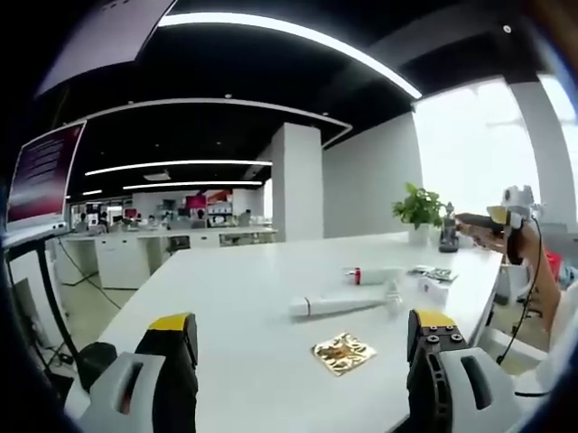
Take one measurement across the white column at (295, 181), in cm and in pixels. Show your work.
Actual size ≈ 89.4 cm
Endpoints: (272, 182), (321, 181)
Size in pixels = √((321 − 272)² + (182 − 181)²) = 49 px
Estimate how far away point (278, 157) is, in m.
3.25
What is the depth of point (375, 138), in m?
2.90
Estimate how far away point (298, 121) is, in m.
3.10
